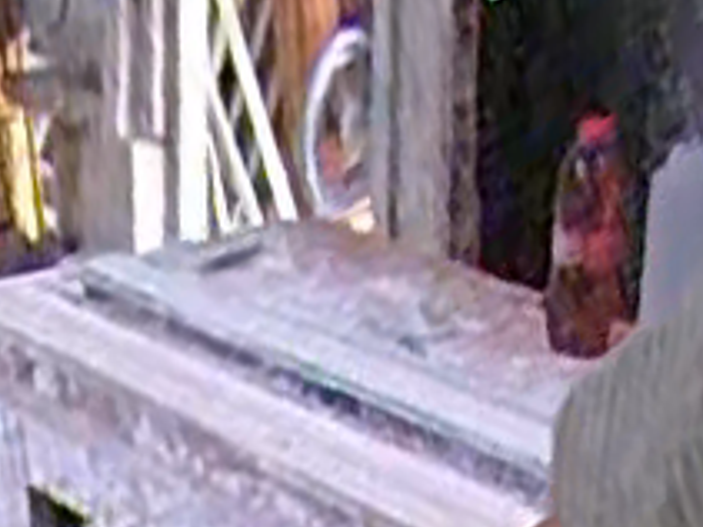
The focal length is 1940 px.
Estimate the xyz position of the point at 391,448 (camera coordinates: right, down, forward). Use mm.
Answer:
(32, 149, 1575)

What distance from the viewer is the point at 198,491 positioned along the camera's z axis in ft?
5.263

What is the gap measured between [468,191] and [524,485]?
2.947 feet

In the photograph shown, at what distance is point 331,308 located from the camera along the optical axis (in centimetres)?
195.5

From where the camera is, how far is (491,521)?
1459mm

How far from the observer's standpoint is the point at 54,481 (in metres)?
1.771

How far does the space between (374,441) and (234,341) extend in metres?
0.262

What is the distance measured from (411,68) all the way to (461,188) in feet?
0.911

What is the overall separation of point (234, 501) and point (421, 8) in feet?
3.615

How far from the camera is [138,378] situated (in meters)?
1.686

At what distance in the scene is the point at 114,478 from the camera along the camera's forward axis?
163.9cm

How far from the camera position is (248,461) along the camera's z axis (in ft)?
5.160

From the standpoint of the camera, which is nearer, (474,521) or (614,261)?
(474,521)

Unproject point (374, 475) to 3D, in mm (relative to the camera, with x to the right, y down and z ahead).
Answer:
(18, 165, 1522)

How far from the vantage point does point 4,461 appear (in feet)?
6.021

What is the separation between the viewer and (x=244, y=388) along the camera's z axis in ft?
5.465

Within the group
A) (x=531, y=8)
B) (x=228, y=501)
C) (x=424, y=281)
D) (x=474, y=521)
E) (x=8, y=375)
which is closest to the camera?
(x=474, y=521)

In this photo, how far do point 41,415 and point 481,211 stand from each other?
0.738m

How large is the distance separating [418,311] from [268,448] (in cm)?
44.5

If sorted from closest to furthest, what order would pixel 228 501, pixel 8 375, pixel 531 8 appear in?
pixel 228 501 → pixel 8 375 → pixel 531 8

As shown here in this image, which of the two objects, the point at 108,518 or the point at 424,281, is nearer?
the point at 108,518

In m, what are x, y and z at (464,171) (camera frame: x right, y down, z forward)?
(0.135, -0.110, 2.408)

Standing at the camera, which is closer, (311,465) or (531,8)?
(311,465)
